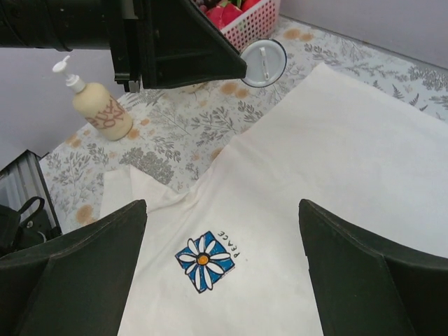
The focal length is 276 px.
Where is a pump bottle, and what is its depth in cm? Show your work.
Pixel: (99, 105)
Edge pixels: (78, 112), (103, 86)
Size in the image = sqrt((103 - 78)**2 + (112 - 86)**2) = 36 px
Actual size ~ 7.5 cm
Depth = focal length * actual size / size in the image = 276 * 7.5 / 36 = 57.5 cm
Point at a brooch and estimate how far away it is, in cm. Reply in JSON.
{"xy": [262, 63], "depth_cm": 23.4}
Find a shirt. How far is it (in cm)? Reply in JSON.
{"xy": [336, 161], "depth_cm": 44.0}
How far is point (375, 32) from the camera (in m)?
0.541
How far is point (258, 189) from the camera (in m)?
0.457
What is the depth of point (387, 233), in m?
0.363
